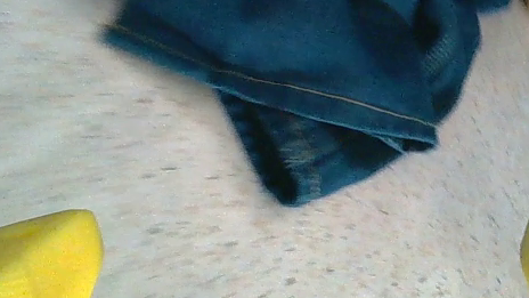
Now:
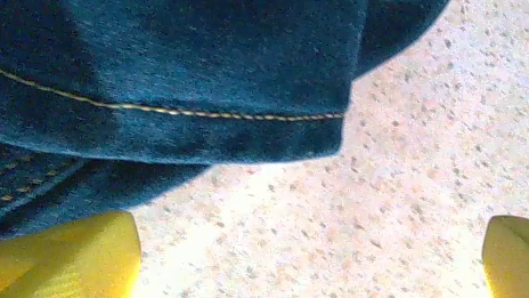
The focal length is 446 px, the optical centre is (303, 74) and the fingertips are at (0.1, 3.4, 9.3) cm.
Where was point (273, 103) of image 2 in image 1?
[407, 110]
